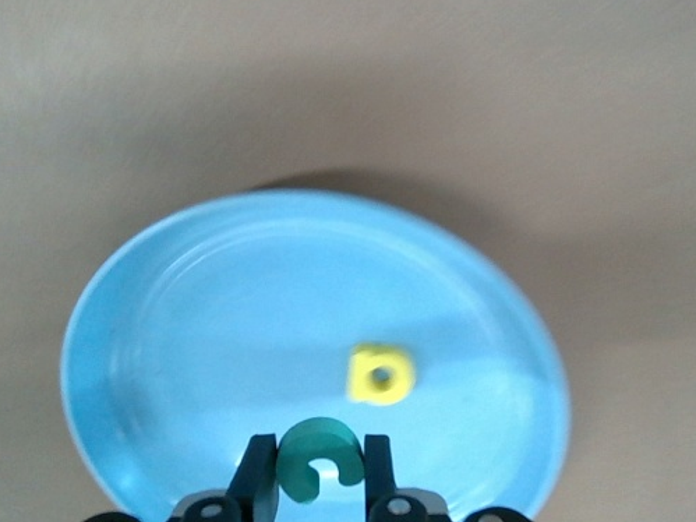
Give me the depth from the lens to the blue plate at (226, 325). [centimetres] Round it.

approximately 22 cm

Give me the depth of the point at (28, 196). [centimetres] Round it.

approximately 21 cm

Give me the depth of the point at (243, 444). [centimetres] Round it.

approximately 24 cm

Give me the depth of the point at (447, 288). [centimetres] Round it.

approximately 20 cm

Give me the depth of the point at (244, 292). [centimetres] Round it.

approximately 21 cm

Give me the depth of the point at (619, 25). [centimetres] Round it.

approximately 17 cm

